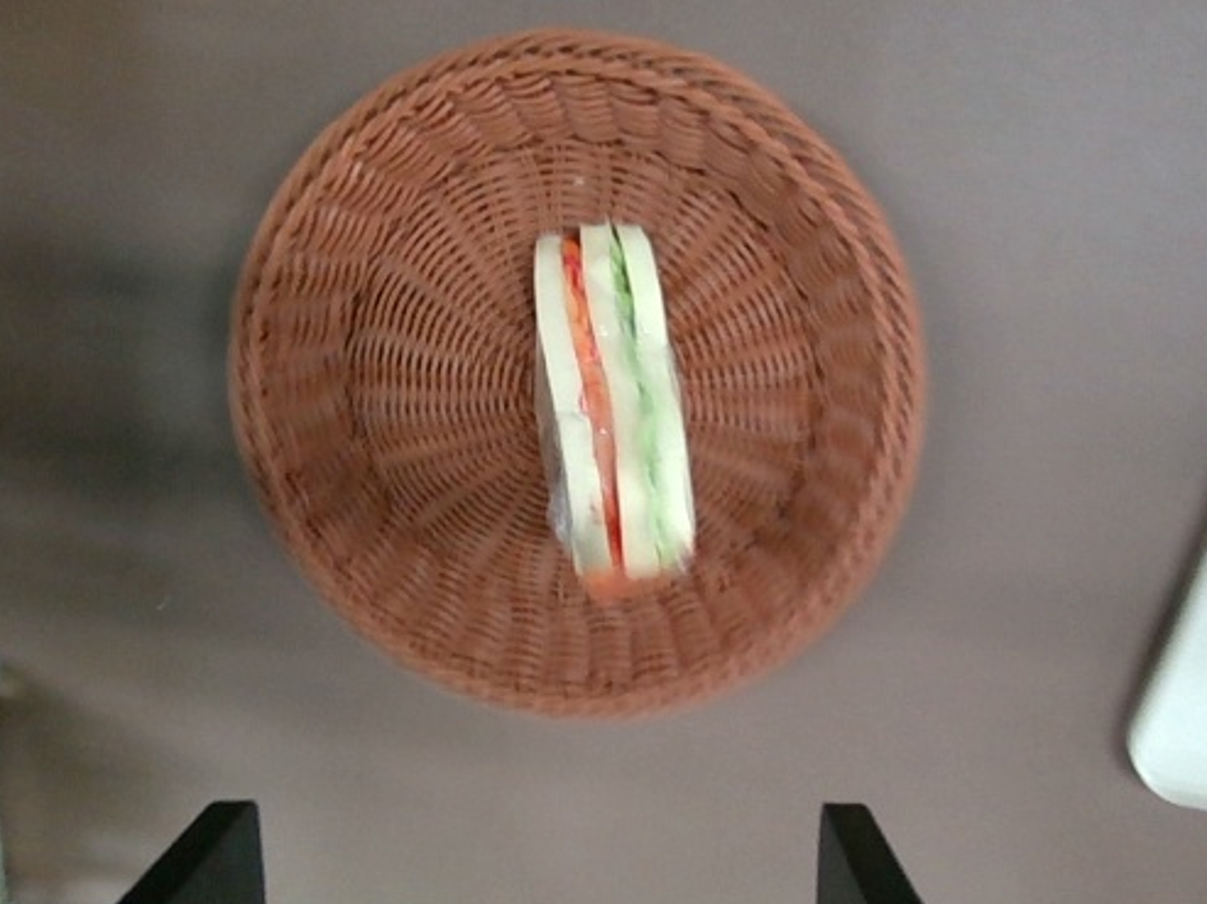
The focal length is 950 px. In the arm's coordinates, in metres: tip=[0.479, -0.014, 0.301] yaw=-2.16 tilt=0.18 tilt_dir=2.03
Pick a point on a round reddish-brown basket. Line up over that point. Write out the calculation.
Round reddish-brown basket: pixel (385, 322)
Where the gripper would land: (630, 486)
Error right in the image: about -0.120 m
Error up in the image: about 0.046 m
Image right, in the arm's axes = (cos(yaw), sin(yaw)) = (cos(-2.16), sin(-2.16)) = (-0.556, -0.831)
Image up, in the arm's axes = (-sin(yaw), cos(yaw)) = (0.831, -0.556)
Move = error right * image right + error up * image up = -0.120 * (-0.556, -0.831) + 0.046 * (0.831, -0.556) = (0.105, 0.074) m
Goal = tip + move = (0.479, -0.014) + (0.105, 0.074) = (0.584, 0.060) m
Length of the move = sqrt(0.105^2 + 0.074^2) = 0.128 m
Lined up to begin with (within 0.02 m)? 0.128 >= 0.02, so no
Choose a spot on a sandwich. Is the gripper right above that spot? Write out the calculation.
Sandwich: pixel (608, 400)
Where the gripper would land: (630, 486)
Error right in the image: about -0.010 m
Error up in the image: about 0.027 m
Image right, in the arm's axes = (cos(yaw), sin(yaw)) = (cos(-2.16), sin(-2.16)) = (-0.556, -0.831)
Image up, in the arm's axes = (-sin(yaw), cos(yaw)) = (0.831, -0.556)
Move = error right * image right + error up * image up = -0.010 * (-0.556, -0.831) + 0.027 * (0.831, -0.556) = (0.028, -0.007) m
Goal = tip + move = (0.479, -0.014) + (0.028, -0.007) = (0.507, -0.021) m
Length of the move = sqrt(0.028^2 + (-0.007)^2) = 0.029 m
Lined up (within 0.02 m)? 0.029 >= 0.02, so no
